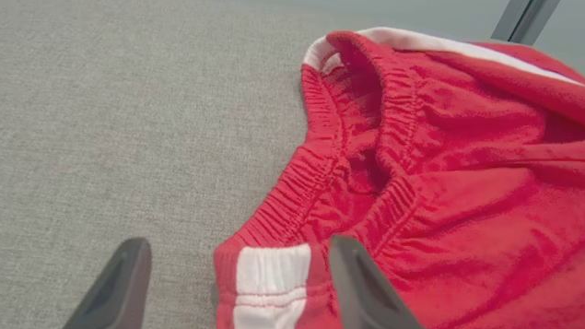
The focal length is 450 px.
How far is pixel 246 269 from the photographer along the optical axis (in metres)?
0.125

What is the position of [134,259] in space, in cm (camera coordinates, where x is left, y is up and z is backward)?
(3.3, -2.0, -8.9)

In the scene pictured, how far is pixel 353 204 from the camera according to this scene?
0.607 feet

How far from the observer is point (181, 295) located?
15.2 cm

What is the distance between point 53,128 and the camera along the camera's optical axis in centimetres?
20.6

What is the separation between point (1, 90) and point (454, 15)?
0.621 m

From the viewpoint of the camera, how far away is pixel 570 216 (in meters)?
0.194

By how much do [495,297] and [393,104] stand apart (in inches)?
3.65

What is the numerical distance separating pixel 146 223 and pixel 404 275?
98 millimetres

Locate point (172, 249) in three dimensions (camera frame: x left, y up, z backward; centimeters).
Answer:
(4.5, -3.2, -16.5)

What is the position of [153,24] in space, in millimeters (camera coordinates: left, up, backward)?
(95, 95, -311)

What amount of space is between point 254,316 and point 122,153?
113 mm

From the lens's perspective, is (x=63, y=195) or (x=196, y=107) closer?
(x=63, y=195)

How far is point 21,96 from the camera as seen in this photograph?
0.729 ft

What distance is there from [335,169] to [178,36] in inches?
6.62

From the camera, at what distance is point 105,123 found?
21.4 centimetres

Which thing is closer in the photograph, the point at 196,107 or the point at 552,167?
the point at 552,167

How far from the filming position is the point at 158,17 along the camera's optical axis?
12.67 inches

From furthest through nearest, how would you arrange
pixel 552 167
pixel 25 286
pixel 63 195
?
pixel 552 167
pixel 63 195
pixel 25 286

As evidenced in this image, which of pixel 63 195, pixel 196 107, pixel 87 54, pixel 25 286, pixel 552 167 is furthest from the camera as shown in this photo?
pixel 87 54

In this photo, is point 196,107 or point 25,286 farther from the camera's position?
point 196,107

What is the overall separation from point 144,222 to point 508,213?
0.147 meters

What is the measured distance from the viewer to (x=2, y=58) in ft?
0.814
